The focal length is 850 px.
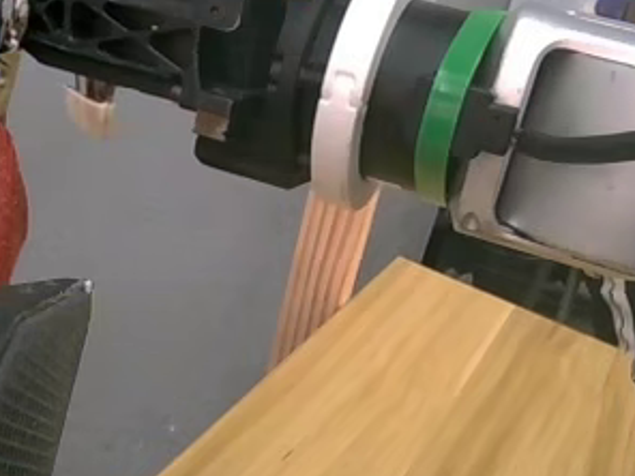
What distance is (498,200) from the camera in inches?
7.48

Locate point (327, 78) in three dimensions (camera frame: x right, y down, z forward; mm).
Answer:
(2, -35, 187)

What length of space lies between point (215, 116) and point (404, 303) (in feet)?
1.617

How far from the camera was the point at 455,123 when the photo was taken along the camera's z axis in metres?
0.183

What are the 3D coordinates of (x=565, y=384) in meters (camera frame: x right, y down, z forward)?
(0.175, 0.104, 0.595)

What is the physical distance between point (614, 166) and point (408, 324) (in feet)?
1.545

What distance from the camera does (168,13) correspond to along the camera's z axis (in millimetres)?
191

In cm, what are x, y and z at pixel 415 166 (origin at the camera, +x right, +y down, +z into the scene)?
(2.1, -1.6, 18.9)

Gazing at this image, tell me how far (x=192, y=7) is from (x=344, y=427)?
1.219ft

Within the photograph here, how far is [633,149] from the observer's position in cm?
17.0

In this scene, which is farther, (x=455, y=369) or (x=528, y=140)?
(x=455, y=369)

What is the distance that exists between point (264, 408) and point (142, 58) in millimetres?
355

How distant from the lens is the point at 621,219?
18.3 centimetres

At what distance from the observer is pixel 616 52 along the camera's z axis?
0.178 metres

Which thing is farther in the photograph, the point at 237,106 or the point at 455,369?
the point at 455,369

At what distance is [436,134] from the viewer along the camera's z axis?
0.606 feet

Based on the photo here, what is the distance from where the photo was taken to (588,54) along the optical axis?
17.9 centimetres

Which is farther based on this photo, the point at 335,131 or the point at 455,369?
the point at 455,369

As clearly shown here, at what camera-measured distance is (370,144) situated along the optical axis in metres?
0.192

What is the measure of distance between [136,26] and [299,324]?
49.2 cm

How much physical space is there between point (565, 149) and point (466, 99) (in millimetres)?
23
